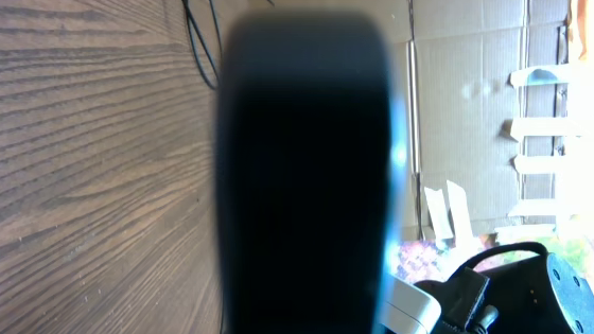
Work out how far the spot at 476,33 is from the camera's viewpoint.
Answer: Roughly 0.950 m from the viewpoint.
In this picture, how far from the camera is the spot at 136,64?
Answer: Roughly 0.302 m.
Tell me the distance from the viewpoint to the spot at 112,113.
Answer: Close to 0.258 m.
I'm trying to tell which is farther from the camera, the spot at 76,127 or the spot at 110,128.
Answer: The spot at 110,128 is further away.
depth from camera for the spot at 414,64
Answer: The depth is 0.971 m.
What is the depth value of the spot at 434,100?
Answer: Looks like 0.990 m.
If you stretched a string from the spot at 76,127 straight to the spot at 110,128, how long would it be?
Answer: roughly 0.036 m
